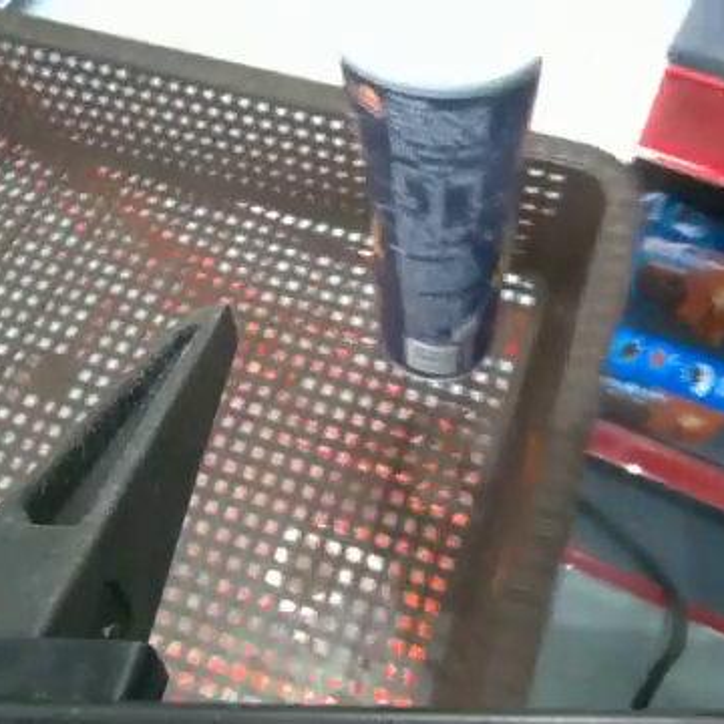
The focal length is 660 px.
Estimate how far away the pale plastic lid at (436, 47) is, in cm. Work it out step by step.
True size ≈ 5.3 cm
Edges: (342, 47), (537, 47)
Size in pixels = 537 - 342 = 195 px
Depth = focal length × true size / size in pixels = 660 × 5.3 / 195 = 17.9 cm
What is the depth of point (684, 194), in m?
0.641
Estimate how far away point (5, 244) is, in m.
0.393
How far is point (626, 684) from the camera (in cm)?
103.6
